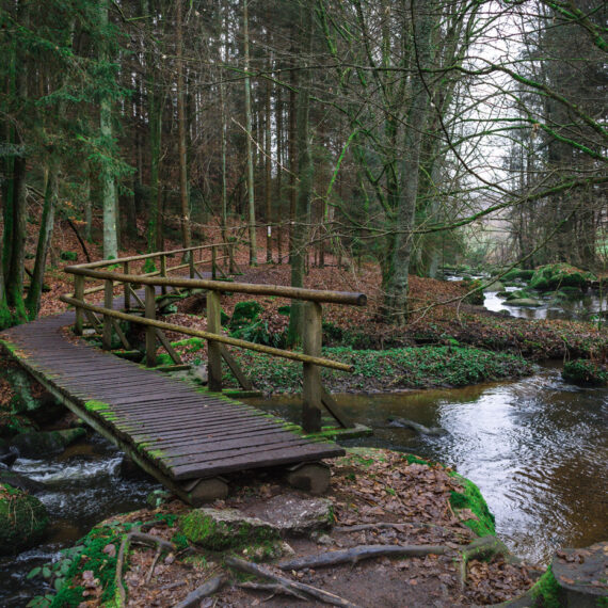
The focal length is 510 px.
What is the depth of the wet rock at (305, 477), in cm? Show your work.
Edge pixels: (286, 479), (330, 479)
True size ≈ 36.8 cm
Size in the image = 330 - 286 = 44 px
Depth = focal length × true size / size in the image = 510 × 36.8 / 44 = 426.5 cm
